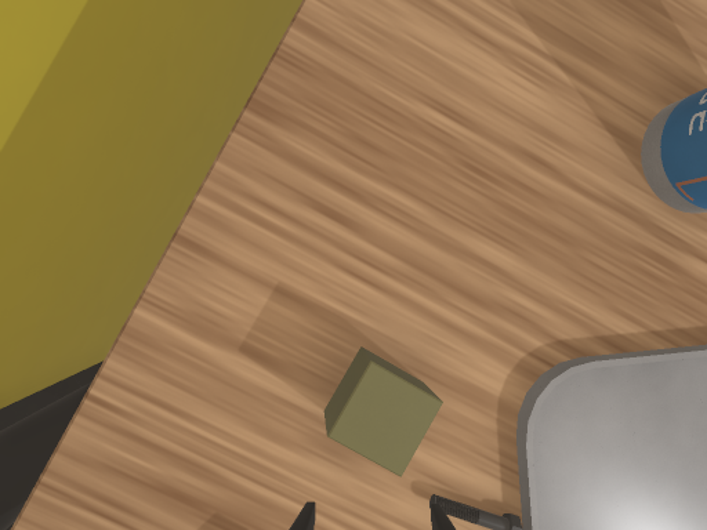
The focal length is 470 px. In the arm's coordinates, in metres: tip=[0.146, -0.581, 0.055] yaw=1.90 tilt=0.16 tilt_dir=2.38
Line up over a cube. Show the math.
Cube: pixel (380, 411)
Spot straight below the gripper: (347, 417)
Gap right in the picture ≈ 0.014 m
Gap up in the picture ≈ 0.001 m
Picture right, in the arm's axes = (cos(yaw), sin(yaw)) = (cos(1.90), sin(1.90)) = (-0.323, 0.946)
Picture up, in the arm's axes = (-sin(yaw), cos(yaw)) = (-0.946, -0.323)
Move = gap right × picture right + gap up × picture up = 0.014 × (-0.323, 0.946) + 0.001 × (-0.946, -0.323) = (-0.005, 0.013) m
New position = tip + move = (0.146, -0.581) + (-0.005, 0.013) = (0.141, -0.568) m
Length of the move = √((-0.005)² + 0.013²) = 0.014 m
Already lined up (within 0.02 m)? 0.014 < 0.02, so yes
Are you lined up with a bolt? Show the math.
Bolt: pixel (477, 515)
Spot straight below the gripper: (347, 417)
Gap right in the picture ≈ 0.071 m
Gap up in the picture ≈ -0.065 m
Picture right, in the arm's axes = (cos(yaw), sin(yaw)) = (cos(1.90), sin(1.90)) = (-0.323, 0.946)
Picture up, in the arm's axes = (-sin(yaw), cos(yaw)) = (-0.946, -0.323)
Move = gap right × picture right + gap up × picture up = 0.071 × (-0.323, 0.946) + (-0.065) × (-0.946, -0.323) = (0.039, 0.088) m
New position = tip + move = (0.146, -0.581) + (0.039, 0.088) = (0.185, -0.493) m
Length of the move = √(0.039² + 0.088²) = 0.096 m
Lined up (within 0.02 m)? 0.096 ≥ 0.02, so no
